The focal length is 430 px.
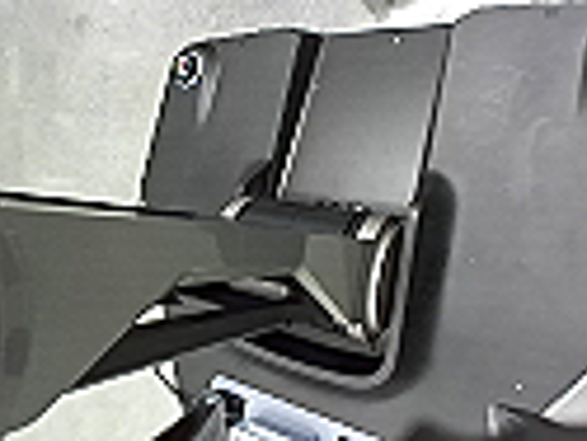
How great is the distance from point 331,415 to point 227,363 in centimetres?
14.4

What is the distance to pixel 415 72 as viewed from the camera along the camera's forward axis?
50.9cm

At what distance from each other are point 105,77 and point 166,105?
648 millimetres

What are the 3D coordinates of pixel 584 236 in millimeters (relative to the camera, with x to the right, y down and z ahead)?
(251, 14, 358)

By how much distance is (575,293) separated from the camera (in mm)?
354

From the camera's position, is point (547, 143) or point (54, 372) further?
point (547, 143)

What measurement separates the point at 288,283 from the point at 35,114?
1325mm

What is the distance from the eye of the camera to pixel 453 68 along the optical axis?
443 millimetres

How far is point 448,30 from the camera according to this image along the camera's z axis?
501 mm

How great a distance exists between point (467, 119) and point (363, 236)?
0.564 ft

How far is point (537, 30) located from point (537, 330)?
0.288m

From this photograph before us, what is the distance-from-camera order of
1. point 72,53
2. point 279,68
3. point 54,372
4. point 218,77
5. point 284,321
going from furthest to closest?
point 72,53, point 218,77, point 279,68, point 284,321, point 54,372

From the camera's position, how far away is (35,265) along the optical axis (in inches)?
6.10

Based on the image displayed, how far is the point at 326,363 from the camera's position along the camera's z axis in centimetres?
43.3

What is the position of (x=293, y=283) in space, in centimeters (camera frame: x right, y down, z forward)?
(0.0, 4.9, 33.0)

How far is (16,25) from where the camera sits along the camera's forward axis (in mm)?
1413

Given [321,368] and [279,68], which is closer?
[321,368]

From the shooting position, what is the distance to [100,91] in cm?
117.0

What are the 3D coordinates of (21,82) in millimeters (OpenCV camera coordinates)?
(-869, -444, 1377)

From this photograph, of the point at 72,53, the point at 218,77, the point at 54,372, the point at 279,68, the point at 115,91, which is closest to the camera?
the point at 54,372

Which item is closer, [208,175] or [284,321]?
[284,321]

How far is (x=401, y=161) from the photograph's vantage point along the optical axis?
481 millimetres

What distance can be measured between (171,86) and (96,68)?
688 millimetres
